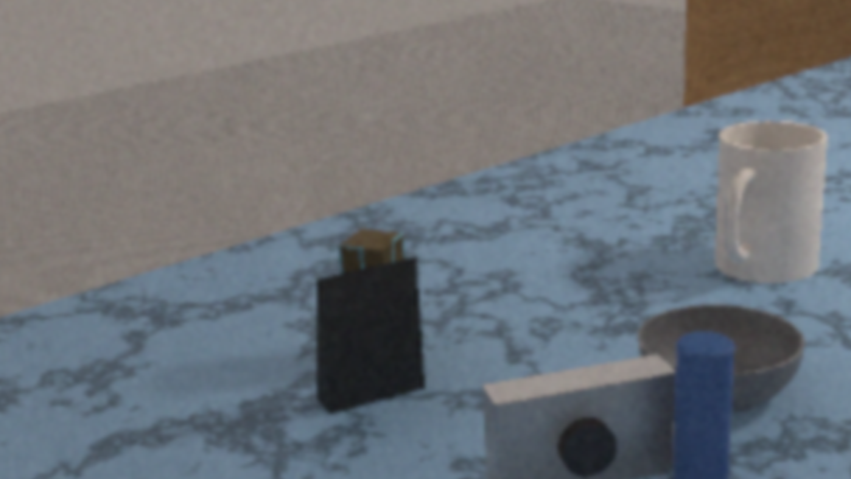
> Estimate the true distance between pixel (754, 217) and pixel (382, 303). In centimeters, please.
about 30.8cm
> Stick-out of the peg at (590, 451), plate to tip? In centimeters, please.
about 0.9cm
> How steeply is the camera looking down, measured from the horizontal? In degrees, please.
about 20 deg
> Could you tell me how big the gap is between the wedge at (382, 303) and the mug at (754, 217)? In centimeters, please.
about 24.6cm
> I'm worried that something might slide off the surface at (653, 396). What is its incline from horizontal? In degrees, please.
about 90 deg
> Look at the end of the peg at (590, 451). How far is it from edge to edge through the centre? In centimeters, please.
about 3.1cm
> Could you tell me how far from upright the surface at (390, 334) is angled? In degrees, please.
about 0 deg
